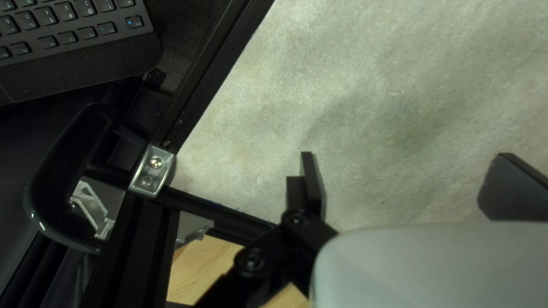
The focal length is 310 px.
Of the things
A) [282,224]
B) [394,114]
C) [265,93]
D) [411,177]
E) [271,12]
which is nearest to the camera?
[282,224]

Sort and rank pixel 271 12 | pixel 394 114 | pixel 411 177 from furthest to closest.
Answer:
pixel 411 177 > pixel 394 114 > pixel 271 12

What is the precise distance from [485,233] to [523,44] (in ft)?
0.66

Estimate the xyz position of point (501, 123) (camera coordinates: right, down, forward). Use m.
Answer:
(0.188, -0.026, 0.251)

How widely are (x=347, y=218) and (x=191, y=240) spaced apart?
149 mm

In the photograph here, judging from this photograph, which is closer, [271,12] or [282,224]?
[282,224]

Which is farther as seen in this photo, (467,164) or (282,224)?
(467,164)

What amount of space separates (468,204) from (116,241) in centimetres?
32.0

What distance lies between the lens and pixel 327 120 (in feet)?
0.73

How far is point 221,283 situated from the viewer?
0.09 m

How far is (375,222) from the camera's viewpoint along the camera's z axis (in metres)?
0.30

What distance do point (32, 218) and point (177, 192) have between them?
0.311 feet

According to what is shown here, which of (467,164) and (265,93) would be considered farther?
(467,164)

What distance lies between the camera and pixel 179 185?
23.7cm

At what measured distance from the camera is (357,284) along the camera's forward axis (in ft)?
0.22

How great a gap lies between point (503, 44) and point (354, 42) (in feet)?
0.35

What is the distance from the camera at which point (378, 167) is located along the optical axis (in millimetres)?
259

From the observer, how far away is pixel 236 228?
25.3 cm

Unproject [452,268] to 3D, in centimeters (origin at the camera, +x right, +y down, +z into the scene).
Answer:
(4.0, 2.6, 6.9)

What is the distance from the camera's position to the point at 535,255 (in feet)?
0.23

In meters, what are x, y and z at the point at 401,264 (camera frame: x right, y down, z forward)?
(0.030, 0.025, 0.071)

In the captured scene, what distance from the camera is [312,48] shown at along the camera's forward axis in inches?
7.45

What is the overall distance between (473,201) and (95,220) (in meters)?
0.34
